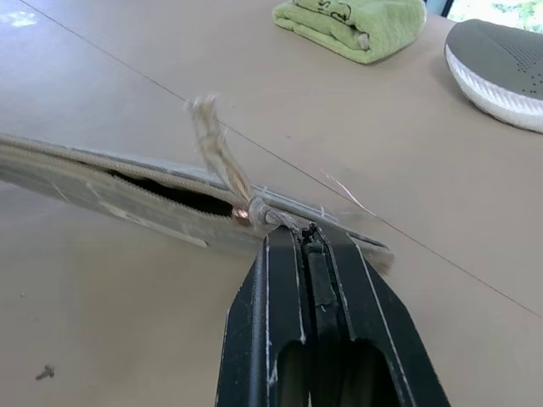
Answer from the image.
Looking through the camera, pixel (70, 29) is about 15.2 in away.
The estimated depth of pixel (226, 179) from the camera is 4.0 in.
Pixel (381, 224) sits 8.6 in from the camera.
